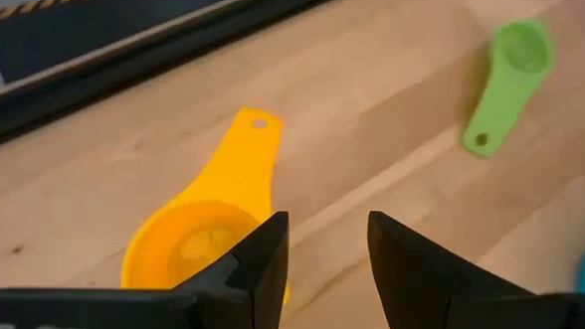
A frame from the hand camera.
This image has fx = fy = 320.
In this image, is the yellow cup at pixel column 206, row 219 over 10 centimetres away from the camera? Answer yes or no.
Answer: yes
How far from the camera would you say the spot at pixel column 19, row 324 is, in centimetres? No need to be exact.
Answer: Maybe 4 centimetres.
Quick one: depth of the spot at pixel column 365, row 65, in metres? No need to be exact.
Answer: 0.26 metres.
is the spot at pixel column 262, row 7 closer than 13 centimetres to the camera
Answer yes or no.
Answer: no
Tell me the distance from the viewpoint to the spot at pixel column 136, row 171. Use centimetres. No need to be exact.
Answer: Around 21 centimetres.
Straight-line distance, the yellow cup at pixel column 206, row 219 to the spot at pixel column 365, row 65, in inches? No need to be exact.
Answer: Roughly 7 inches.
